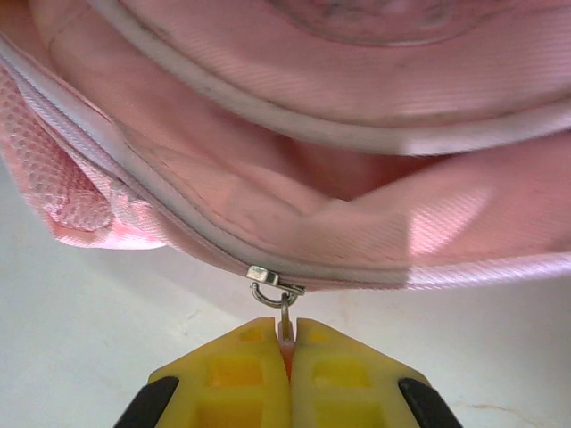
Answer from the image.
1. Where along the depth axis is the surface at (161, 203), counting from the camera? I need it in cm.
It's about 8.5 cm away.
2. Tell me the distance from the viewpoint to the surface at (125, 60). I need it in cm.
Maybe 9.1 cm.
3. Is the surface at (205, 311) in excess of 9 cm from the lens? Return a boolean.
True
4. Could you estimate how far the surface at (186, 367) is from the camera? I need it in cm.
Roughly 6.7 cm from the viewpoint.
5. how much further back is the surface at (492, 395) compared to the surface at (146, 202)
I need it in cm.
Around 3.6 cm deeper.
